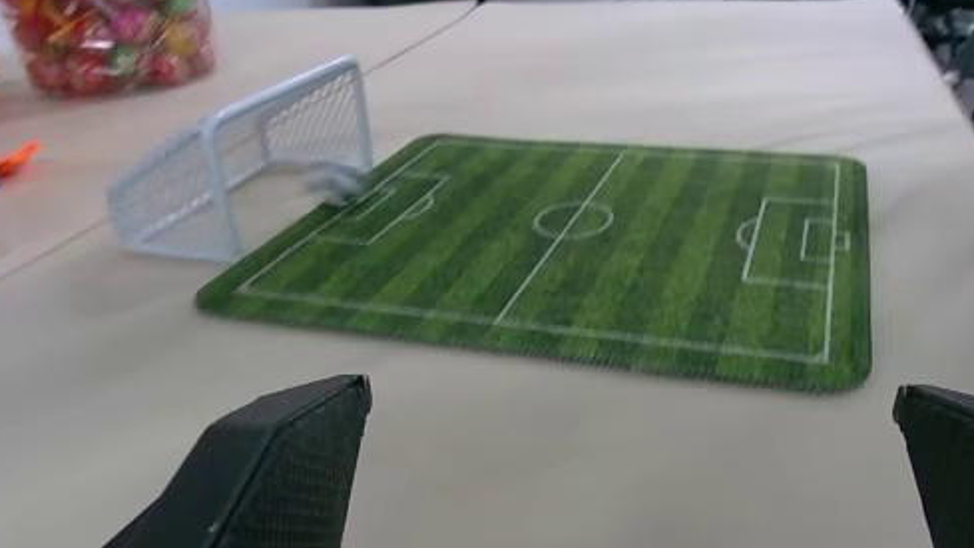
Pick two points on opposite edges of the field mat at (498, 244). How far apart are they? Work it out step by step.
Physical size ≈ 22.9 cm
Edge pixels: (288, 225), (870, 278)
Size in pixels = sqrt((870 - 288)^2 + (278 - 225)^2) = 584 px
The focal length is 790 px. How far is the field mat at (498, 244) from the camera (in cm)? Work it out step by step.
Depth = focal length * physical size / size in pixels = 790 * 22.9 / 584 = 31.0 cm
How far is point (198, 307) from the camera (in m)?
0.272
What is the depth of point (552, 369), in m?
0.233
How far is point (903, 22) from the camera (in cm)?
58.5
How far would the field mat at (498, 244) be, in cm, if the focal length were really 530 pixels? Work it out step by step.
Depth = focal length * physical size / size in pixels = 530 * 22.9 / 584 = 20.8 cm
